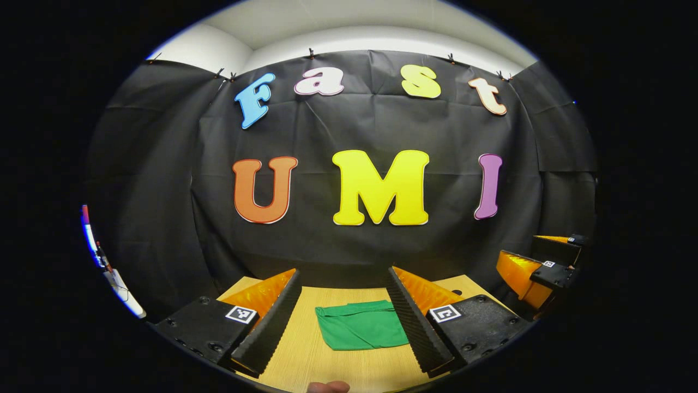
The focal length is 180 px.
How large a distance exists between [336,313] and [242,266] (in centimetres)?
44.8

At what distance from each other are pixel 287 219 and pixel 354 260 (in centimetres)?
28.2

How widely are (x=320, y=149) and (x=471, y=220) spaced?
624mm

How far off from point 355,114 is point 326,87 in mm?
170

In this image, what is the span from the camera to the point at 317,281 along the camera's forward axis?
59.6 centimetres

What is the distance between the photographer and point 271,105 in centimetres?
53.0

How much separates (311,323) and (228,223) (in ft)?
1.699

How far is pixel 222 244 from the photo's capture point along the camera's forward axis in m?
0.587

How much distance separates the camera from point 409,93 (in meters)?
0.494

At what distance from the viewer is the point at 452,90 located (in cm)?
47.3

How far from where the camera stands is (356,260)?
581 mm

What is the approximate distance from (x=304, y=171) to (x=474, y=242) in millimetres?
720

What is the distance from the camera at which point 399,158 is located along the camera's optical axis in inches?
20.97

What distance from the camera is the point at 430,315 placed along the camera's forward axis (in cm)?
6.5

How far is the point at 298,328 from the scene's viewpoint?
36.1cm

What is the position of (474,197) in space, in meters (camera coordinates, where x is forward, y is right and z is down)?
(0.515, 0.462, -0.013)

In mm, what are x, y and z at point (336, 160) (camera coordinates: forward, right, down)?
(538, -37, -142)

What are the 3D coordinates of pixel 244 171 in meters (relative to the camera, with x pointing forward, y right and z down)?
(0.562, -0.384, -0.121)
